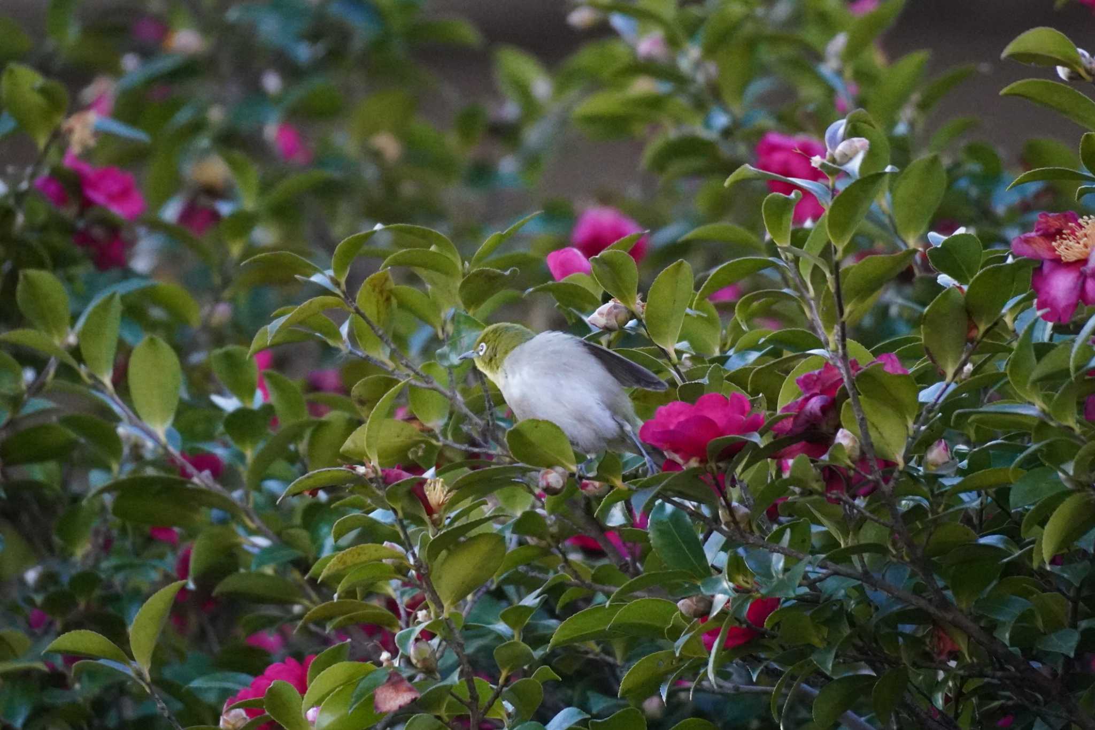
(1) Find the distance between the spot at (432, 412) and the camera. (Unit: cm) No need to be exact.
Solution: Approx. 80 cm
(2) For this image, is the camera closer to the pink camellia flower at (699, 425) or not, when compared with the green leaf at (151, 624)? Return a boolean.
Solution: True
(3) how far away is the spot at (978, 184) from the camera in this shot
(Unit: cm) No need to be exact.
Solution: Approx. 102 cm
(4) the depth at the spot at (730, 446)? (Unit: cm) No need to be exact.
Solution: Approx. 68 cm
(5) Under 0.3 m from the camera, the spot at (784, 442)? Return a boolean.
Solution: False
